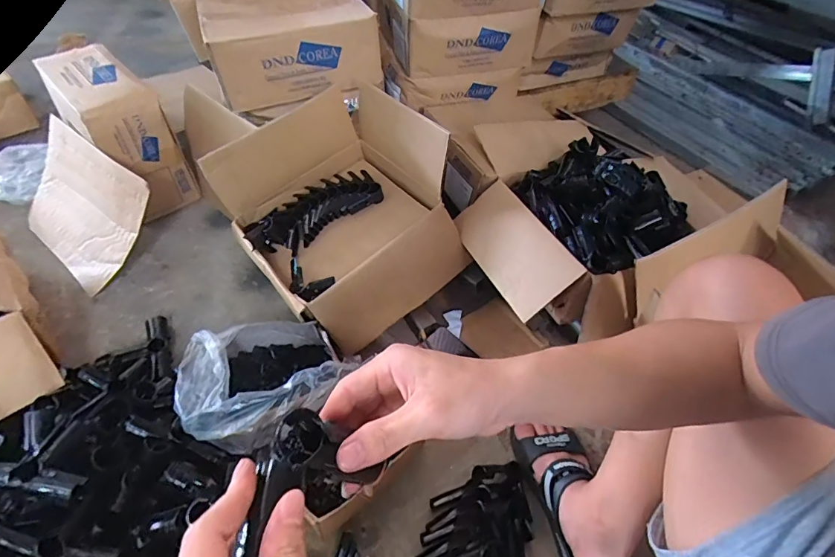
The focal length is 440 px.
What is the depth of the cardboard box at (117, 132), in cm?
97.8
